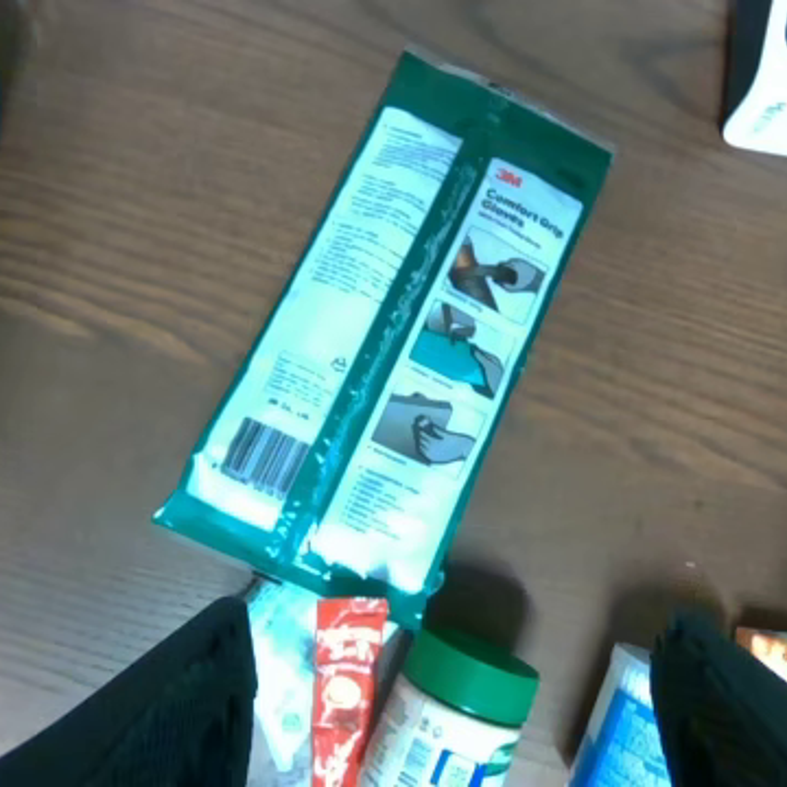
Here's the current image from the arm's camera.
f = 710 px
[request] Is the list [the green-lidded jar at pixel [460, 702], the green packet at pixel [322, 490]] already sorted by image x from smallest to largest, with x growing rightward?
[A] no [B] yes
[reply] [A] no
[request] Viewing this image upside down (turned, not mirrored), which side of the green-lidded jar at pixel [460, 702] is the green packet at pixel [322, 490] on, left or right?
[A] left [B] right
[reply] [B] right
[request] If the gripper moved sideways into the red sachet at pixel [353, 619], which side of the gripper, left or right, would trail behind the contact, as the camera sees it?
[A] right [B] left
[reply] [A] right
